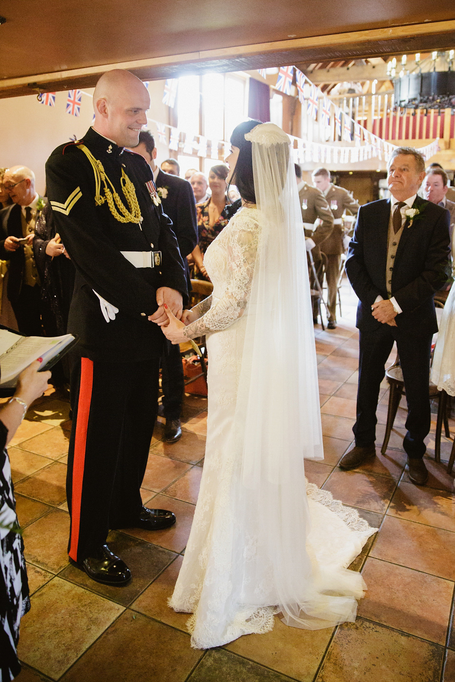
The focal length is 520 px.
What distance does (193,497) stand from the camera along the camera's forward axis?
2883mm

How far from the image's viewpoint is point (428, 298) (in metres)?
3.02

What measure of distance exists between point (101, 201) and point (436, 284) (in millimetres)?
1960

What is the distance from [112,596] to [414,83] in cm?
932

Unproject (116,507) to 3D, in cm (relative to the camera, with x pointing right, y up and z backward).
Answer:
(-54, -81, -252)

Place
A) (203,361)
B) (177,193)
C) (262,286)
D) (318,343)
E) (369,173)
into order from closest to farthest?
(262,286)
(177,193)
(203,361)
(318,343)
(369,173)

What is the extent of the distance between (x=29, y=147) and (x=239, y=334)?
5.15m

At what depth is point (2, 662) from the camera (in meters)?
1.20

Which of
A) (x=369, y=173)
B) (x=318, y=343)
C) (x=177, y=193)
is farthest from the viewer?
(x=369, y=173)

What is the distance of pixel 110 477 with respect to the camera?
219 centimetres

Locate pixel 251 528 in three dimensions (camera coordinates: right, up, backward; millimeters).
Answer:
(92, -724, -1985)

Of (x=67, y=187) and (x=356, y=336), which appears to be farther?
(x=356, y=336)

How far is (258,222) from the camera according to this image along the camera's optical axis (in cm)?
186

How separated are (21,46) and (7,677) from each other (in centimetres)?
248

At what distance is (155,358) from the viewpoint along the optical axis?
2.26 metres

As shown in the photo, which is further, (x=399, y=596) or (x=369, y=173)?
(x=369, y=173)

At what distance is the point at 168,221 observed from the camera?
239cm

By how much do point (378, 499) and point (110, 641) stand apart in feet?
5.38

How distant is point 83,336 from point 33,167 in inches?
190

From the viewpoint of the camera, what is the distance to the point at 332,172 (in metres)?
18.0

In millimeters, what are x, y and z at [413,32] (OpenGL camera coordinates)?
(706, 1176, -1963)

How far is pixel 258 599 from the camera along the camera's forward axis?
2.03 meters
